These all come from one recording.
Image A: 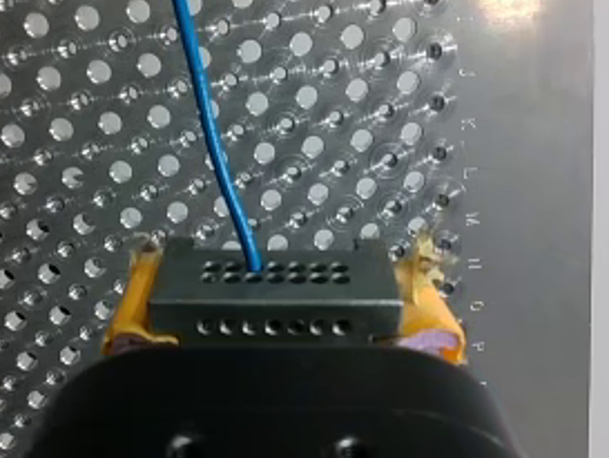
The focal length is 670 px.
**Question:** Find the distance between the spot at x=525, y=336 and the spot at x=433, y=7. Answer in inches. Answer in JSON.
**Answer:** {"answer_in": 5.8}

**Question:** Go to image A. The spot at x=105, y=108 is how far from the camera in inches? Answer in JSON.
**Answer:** {"answer_in": 10.4}

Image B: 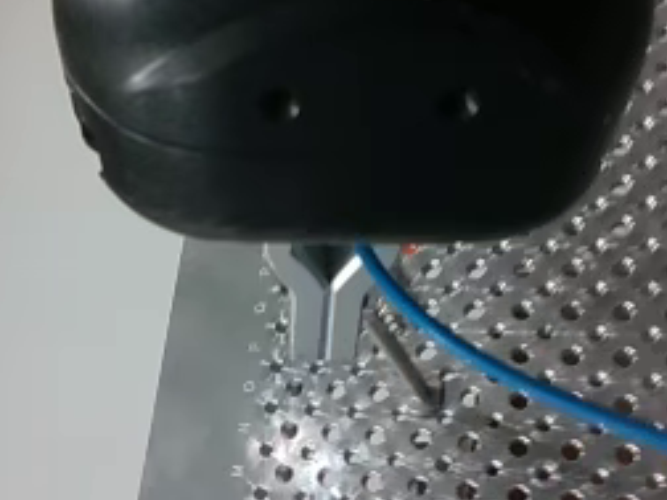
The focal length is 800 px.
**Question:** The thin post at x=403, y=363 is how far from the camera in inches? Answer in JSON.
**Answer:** {"answer_in": 12.4}

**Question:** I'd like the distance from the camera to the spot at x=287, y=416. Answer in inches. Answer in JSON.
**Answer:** {"answer_in": 14.6}

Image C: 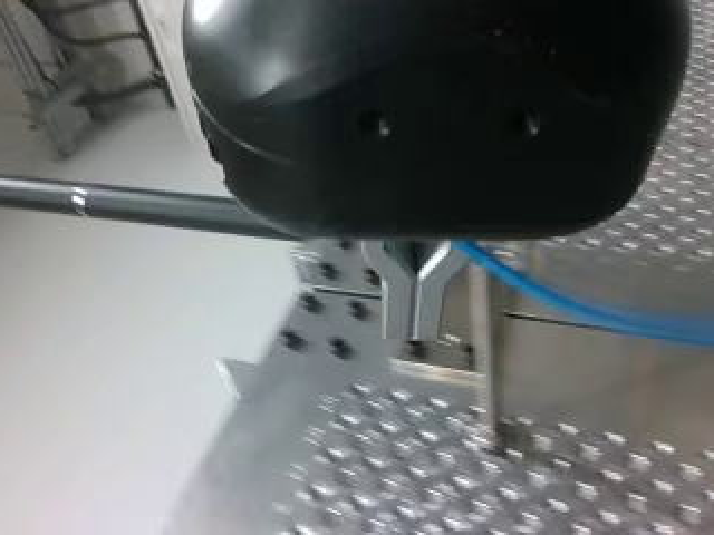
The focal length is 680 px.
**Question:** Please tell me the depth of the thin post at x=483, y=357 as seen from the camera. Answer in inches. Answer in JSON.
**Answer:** {"answer_in": 10.8}

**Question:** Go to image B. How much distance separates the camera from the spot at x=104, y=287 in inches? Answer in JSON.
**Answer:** {"answer_in": 17.3}

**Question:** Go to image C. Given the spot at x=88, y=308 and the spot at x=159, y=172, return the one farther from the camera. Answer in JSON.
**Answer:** {"answer": "spot at x=159, y=172"}

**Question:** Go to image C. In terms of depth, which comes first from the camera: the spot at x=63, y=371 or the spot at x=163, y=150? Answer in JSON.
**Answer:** {"answer": "spot at x=63, y=371"}

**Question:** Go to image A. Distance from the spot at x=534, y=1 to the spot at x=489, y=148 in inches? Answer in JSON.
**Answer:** {"answer_in": 2.3}

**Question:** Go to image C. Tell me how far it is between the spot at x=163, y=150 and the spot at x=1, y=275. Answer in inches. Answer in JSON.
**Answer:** {"answer_in": 22.9}

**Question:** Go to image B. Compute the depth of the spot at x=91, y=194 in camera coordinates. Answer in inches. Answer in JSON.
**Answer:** {"answer_in": 18.3}

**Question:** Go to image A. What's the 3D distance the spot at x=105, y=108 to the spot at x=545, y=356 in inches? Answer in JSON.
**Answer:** {"answer_in": 8.6}

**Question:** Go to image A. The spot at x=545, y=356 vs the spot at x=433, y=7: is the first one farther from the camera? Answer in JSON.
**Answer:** {"answer": true}

